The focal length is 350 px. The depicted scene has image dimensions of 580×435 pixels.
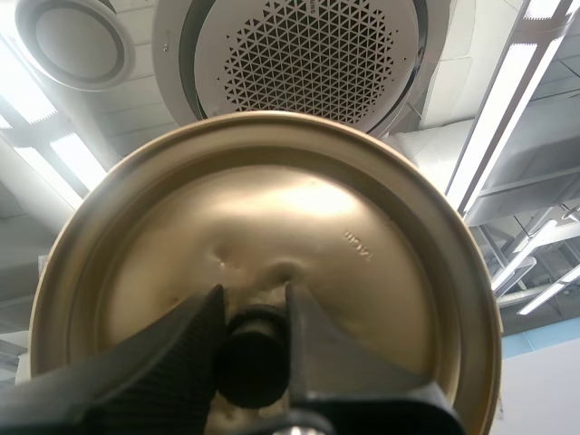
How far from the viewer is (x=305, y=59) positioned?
916 millimetres

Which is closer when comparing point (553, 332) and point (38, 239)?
point (38, 239)

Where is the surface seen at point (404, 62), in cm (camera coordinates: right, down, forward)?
(31.3, -44.4, 101.3)

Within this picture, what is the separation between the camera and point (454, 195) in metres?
1.606

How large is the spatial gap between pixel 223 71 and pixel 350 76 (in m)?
0.354

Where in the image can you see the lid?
(300,227)

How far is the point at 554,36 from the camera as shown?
1058mm

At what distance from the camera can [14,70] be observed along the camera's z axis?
3.125 feet

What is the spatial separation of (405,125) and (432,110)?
14.2cm

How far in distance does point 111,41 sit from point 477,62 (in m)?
1.450

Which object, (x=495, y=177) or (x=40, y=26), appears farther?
(x=495, y=177)

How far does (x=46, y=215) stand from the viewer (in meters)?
1.638

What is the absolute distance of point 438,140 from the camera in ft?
5.896

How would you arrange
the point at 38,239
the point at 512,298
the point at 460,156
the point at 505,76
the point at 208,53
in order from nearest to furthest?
the point at 208,53 < the point at 505,76 < the point at 460,156 < the point at 38,239 < the point at 512,298

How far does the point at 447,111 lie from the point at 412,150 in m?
0.250

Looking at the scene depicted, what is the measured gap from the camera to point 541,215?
2.397 m

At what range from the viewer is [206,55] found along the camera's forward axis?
0.849m

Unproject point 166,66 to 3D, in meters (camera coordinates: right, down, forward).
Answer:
(-0.317, -0.366, 0.853)
